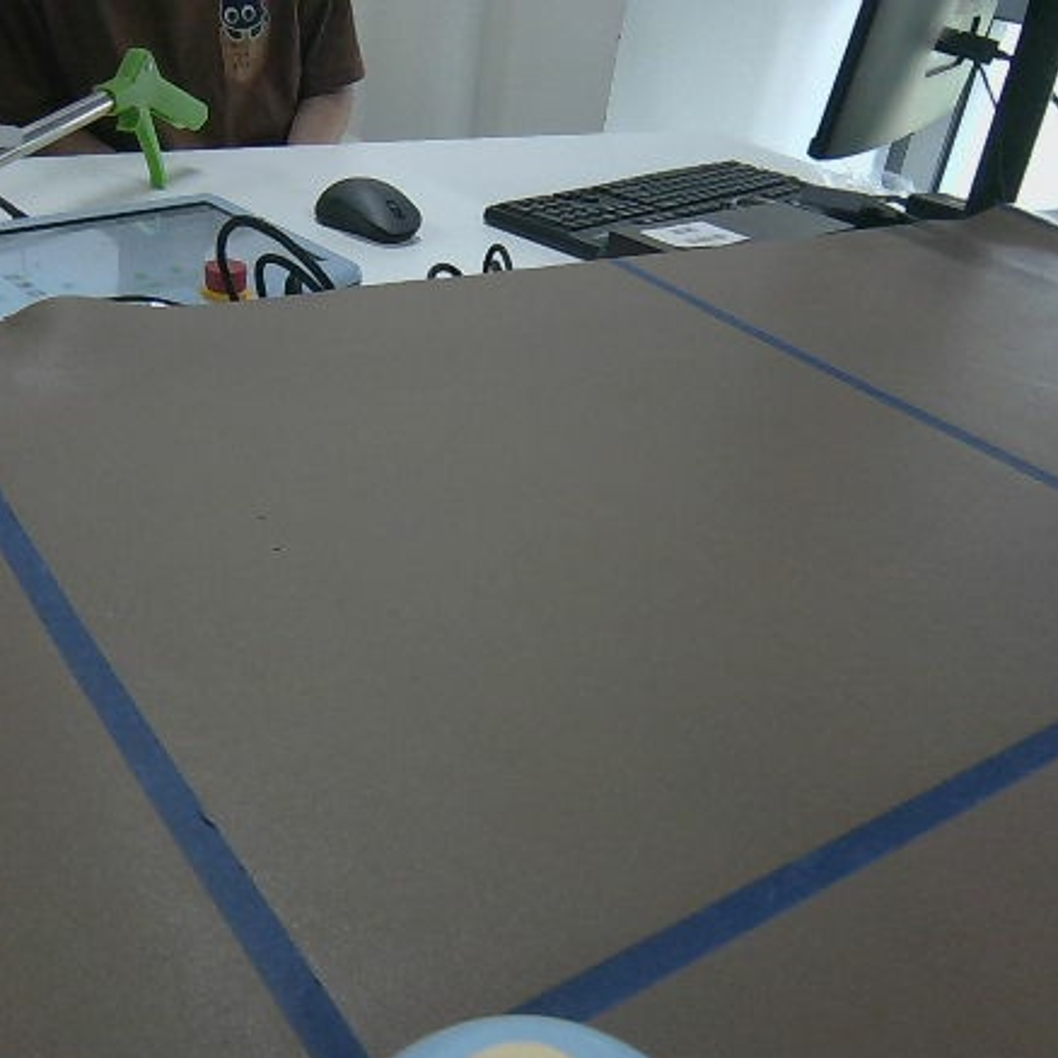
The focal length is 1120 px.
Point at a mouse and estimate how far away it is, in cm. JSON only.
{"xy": [365, 206], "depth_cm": 98.2}
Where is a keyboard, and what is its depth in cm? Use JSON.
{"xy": [571, 218], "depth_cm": 103.9}
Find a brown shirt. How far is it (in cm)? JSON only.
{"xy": [247, 59], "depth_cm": 139.3}
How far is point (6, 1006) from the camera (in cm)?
22.1
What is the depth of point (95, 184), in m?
1.017
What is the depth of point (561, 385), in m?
0.512
